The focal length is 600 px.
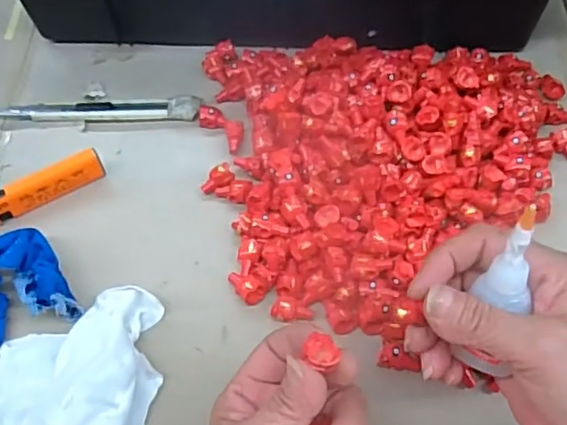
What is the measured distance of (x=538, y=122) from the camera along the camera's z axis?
0.44m

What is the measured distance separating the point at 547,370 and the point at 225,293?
212 millimetres

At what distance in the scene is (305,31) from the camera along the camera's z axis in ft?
1.60

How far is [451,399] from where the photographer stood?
1.136 ft

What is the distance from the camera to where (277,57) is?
493 mm

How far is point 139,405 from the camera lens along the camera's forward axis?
34.2 centimetres

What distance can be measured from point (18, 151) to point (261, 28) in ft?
0.69

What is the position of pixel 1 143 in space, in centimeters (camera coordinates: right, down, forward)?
(-21.3, -5.2, 46.8)

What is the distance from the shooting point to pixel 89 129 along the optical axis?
0.47 m

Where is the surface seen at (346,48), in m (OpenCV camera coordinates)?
(0.052, -0.132, 0.482)

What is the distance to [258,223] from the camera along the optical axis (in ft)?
1.29

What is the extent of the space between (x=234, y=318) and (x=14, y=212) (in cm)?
16.9

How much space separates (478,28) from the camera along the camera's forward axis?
0.48m

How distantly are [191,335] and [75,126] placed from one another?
20.3 cm

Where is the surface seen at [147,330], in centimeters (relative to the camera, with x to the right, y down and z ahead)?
(-8.3, 7.4, 37.1)

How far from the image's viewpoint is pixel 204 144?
46.2 centimetres
